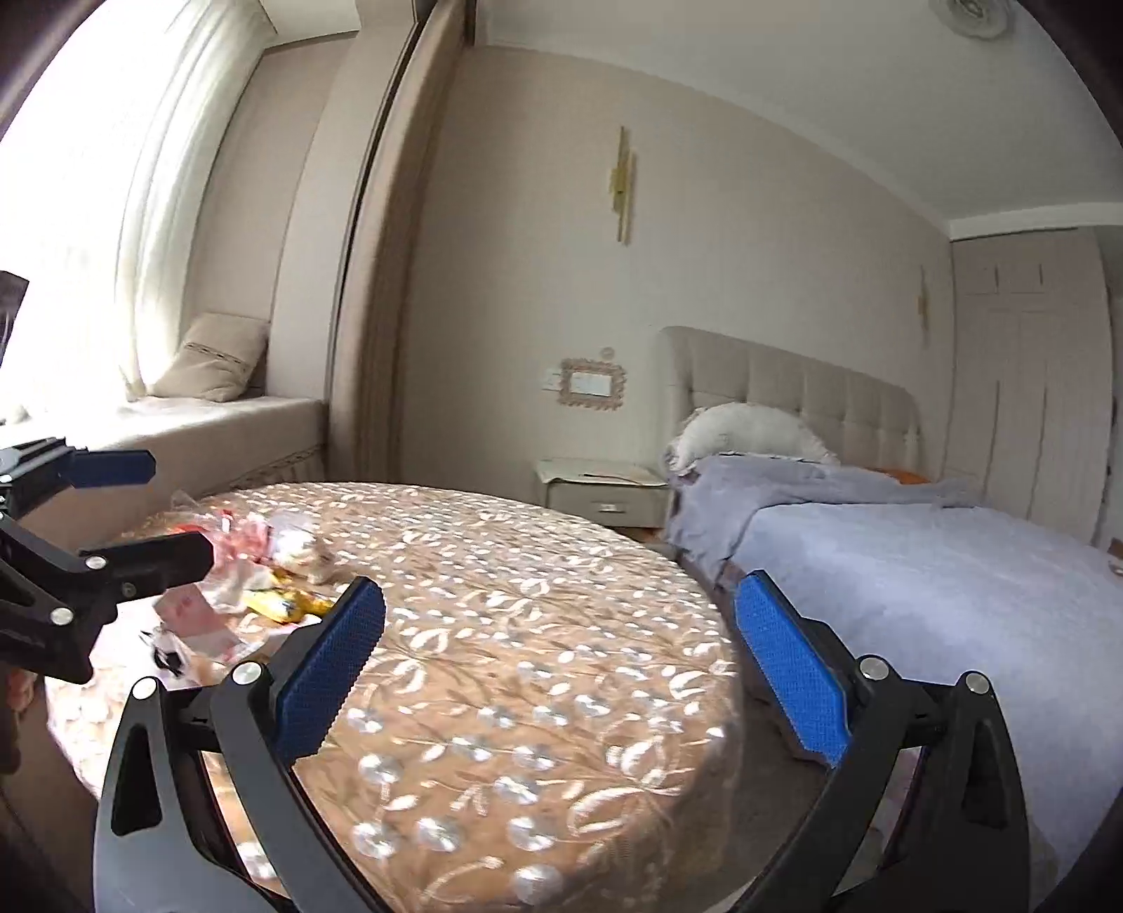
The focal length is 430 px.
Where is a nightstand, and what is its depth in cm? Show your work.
Position in the image: (622, 496)
Opposite edges: (539, 489), (666, 500)
Size in the image = sqrt((666 - 539)^2 + (500 - 489)^2) = 127 px
Actual size: about 46.8 cm
Depth = focal length * actual size / size in the image = 430 * 46.8 / 127 = 158.5 cm
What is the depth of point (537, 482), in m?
1.660
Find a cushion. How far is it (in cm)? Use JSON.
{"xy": [731, 426], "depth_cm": 159.1}
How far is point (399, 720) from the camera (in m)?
0.233
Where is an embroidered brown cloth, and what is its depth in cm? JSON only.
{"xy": [535, 737], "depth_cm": 23.8}
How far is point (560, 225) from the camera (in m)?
1.648
